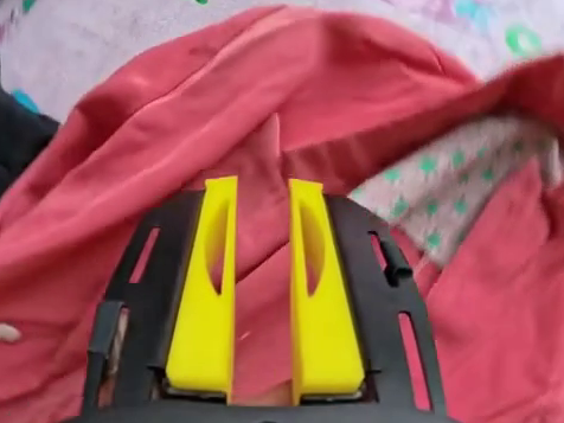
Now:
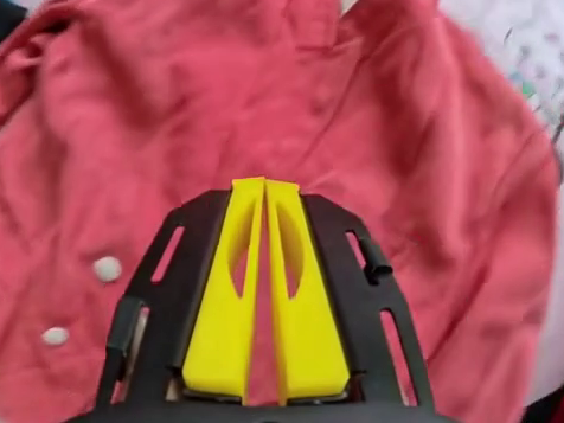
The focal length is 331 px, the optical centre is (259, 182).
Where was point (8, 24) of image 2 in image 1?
[30, 144]
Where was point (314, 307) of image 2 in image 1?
moved
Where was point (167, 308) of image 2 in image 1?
on the gripper
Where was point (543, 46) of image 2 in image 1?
out of view
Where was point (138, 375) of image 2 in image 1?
on the gripper
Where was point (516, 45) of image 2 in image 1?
out of view
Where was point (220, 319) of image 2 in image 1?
moved
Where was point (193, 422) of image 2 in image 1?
on the gripper
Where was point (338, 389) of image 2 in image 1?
on the gripper
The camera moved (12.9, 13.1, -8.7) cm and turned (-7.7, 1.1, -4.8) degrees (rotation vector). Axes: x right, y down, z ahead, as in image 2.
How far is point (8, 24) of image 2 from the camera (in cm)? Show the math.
Match in image 1: (30, 144)
Lens distortion: too large to triangulate
Depth ~ 35.5 cm
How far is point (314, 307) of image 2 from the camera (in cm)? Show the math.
Match in image 1: it moved, so can't triangulate
Depth ~ 7.4 cm
